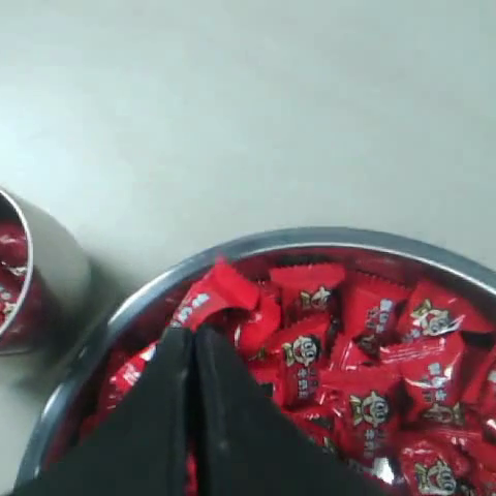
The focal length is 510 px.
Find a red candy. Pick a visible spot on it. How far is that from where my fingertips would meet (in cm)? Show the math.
Where the fingertips would meet: pixel (194, 361), depth ≈ 12.0 cm
Red candy: pixel (436, 312), depth ≈ 19.6 cm
Forward = object depth − fingertip depth = 19.6 − 12.0 = 7.6 cm
Right of the fingertips ≈ 9.2 cm
Down from the fingertips ≈ 0.1 cm
Distance = √(forward² + right² + down²) = √(7.6² + 9.2² + 0.1²) = 11.9 cm
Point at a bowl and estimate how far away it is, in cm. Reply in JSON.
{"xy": [137, 322], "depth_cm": 20.0}
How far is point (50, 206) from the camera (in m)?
0.25
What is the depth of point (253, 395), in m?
0.09
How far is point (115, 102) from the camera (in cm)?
26.3
